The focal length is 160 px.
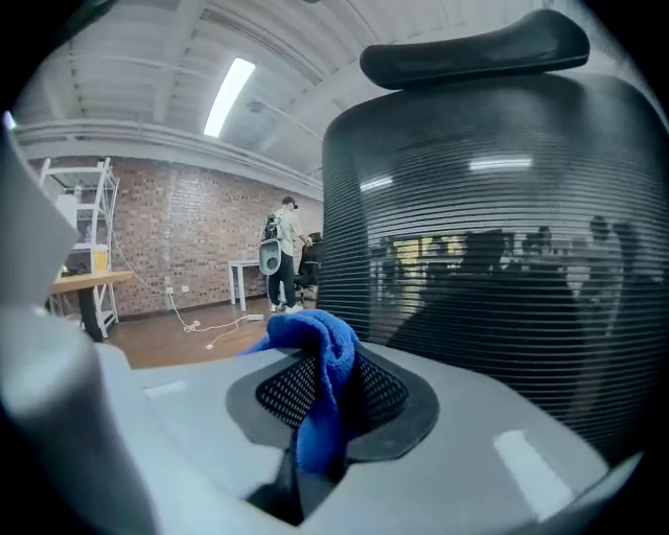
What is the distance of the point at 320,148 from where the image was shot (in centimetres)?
273.9

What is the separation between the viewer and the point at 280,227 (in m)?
2.036

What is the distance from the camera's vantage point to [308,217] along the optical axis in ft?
13.154

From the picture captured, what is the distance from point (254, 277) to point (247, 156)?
87.72 inches

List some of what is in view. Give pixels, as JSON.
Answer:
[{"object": "headrest", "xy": [477, 51]}, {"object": "blue cloth", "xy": [337, 343]}]

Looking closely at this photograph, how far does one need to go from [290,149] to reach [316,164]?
29.77 inches

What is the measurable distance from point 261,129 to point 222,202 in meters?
1.425

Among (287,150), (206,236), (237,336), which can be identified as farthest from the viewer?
(287,150)

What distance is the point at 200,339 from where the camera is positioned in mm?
1217

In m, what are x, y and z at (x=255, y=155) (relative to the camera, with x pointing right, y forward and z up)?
(-1.399, 2.243, 1.901)

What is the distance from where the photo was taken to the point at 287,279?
7.007 ft

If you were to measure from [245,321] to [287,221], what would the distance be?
1432 millimetres

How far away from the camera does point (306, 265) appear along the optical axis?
2.430m

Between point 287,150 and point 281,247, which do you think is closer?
point 281,247

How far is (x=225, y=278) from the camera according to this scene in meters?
2.431

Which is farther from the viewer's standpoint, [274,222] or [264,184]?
[264,184]

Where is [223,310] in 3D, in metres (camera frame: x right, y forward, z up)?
(-1.753, 2.098, -0.715)

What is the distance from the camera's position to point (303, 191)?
3795 mm
